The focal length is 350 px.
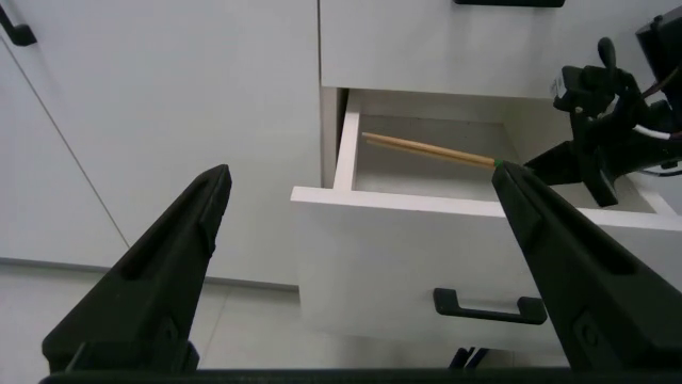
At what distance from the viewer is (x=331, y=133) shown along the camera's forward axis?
46.0cm

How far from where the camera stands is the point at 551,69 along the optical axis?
385mm

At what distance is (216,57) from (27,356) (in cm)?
72.6

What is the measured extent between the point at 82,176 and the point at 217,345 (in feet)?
1.28

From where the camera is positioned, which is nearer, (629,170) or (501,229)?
(501,229)

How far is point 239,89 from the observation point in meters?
0.43

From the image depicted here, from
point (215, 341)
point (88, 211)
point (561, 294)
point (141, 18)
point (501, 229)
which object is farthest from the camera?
point (215, 341)

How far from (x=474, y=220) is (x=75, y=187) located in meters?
0.61

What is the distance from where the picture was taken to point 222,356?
0.68 m

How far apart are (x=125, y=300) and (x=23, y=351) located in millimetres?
895

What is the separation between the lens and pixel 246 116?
0.45 meters

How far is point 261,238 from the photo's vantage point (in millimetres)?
596

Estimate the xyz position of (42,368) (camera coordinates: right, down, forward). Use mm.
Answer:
(-580, 335, 682)

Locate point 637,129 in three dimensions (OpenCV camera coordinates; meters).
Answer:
(0.252, -0.057, 0.293)

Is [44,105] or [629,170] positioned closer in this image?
[629,170]

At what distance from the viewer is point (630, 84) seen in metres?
0.29

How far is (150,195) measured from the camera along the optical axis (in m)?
0.56
